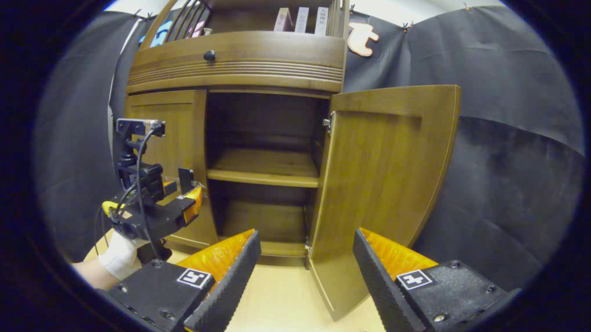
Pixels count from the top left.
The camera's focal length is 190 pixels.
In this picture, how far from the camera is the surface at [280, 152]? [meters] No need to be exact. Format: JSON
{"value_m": 0.66}

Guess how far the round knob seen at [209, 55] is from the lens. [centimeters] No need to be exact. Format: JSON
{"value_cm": 28}

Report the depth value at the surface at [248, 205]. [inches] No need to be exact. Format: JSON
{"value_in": 31}

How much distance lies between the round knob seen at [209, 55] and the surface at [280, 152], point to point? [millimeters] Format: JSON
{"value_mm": 443}

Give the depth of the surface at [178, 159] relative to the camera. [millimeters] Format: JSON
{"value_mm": 379}

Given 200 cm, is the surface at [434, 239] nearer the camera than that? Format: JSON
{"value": true}

